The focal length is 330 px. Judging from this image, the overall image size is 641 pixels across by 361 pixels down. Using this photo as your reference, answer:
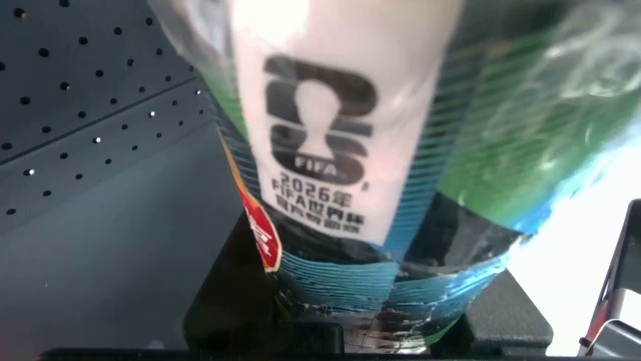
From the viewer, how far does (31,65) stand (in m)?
0.201

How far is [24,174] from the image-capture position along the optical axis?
22.6 centimetres

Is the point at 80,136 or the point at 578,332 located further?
the point at 578,332

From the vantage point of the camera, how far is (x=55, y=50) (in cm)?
20.7

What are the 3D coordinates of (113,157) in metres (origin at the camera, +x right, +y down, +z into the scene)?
(-0.171, -0.022, 0.270)

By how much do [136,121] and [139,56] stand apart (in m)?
0.053

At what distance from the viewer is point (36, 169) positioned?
0.230 metres

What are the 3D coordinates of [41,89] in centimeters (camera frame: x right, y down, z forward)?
(-18.1, -6.2, 21.1)

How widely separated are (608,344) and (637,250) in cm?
14.0

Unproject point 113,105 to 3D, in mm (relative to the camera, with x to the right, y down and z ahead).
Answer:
(-159, -61, 250)

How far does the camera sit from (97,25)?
217 mm

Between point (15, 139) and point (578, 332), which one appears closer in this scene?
point (15, 139)

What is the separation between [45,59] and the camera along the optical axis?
205 mm

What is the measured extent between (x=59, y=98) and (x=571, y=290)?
551 millimetres

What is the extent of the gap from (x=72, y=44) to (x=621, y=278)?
58.2cm

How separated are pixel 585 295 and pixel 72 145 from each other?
1.835 ft

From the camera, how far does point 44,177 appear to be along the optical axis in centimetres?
23.6

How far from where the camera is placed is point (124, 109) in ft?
0.849

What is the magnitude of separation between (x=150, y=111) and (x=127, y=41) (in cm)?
5.8

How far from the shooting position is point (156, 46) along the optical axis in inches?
9.99
